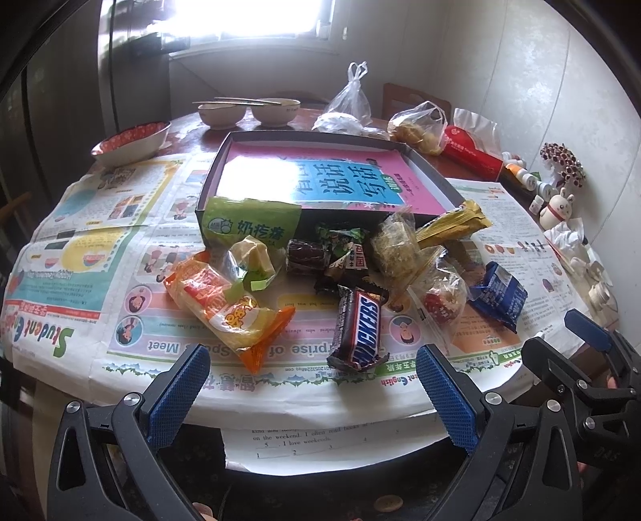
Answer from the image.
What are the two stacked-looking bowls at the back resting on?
The bowls are on the table, behind the dark-edged box.
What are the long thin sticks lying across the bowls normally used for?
Picking up food
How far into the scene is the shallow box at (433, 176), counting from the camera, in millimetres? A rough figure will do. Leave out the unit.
323
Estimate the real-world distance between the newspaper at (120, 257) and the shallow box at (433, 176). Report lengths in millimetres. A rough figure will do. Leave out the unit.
414
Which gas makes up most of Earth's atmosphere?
Nitrogen
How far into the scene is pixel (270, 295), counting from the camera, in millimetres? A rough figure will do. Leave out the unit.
187
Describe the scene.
A table covered with colourful printed paper holds an assortment of wrapped snacks in front of a dark-edged box with a pink and blue surface. Bowls, plastic bags and small figurines sit towards the back and right, near a window and a pale wall. Two black gripper jaws with blue pads reach in from the bottom.
